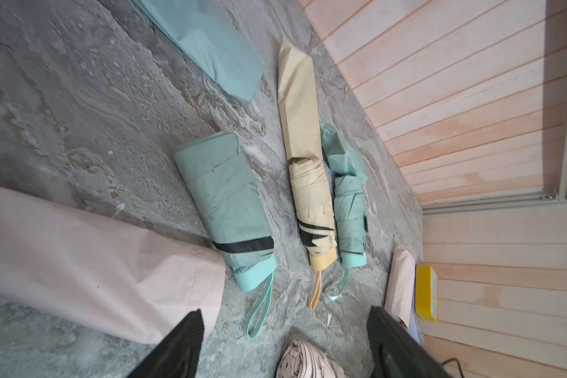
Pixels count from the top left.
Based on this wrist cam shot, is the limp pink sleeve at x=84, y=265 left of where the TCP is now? Yes.
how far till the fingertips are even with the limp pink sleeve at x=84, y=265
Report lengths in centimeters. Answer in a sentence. Along where the gripper points, the separation between its tips and the limp pink sleeve at x=84, y=265 is 3.9 cm.
